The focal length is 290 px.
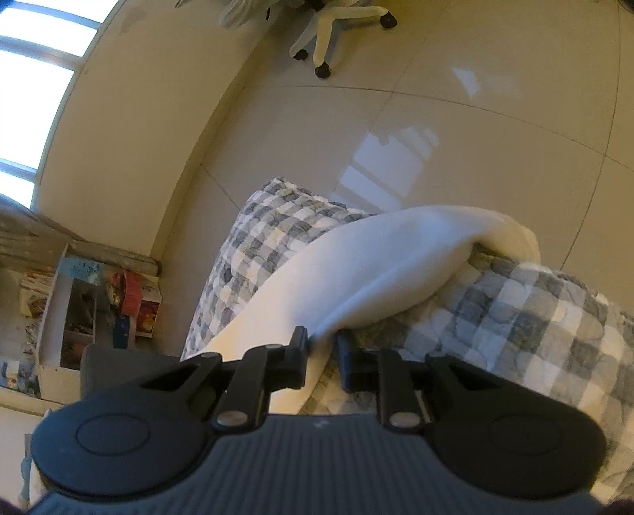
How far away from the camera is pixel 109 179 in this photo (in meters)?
1.539

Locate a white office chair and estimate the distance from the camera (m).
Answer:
[328, 31], 0.925 m

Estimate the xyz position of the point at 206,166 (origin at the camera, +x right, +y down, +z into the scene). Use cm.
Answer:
(-72.2, -61.4, 171.7)

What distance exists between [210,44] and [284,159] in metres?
1.237

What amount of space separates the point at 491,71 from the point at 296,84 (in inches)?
35.58

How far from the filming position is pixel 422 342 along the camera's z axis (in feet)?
0.453

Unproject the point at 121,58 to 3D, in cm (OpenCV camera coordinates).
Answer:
(-122.6, -126.9, 117.3)

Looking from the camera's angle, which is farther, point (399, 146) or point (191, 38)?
point (191, 38)

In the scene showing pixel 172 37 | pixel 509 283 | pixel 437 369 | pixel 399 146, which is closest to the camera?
pixel 437 369

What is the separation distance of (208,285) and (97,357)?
57.4 cm

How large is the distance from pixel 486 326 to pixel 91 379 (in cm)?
78.8

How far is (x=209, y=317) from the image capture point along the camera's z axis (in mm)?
292

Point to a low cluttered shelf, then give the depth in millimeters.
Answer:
(79, 309), 1428 millimeters

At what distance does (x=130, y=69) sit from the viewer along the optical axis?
1250mm

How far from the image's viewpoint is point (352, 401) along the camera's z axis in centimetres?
15.3

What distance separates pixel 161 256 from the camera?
6.435 feet

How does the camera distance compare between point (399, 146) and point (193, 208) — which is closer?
point (399, 146)

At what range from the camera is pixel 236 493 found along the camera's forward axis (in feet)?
0.123

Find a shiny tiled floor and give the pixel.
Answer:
(475,138)

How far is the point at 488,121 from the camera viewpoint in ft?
1.745
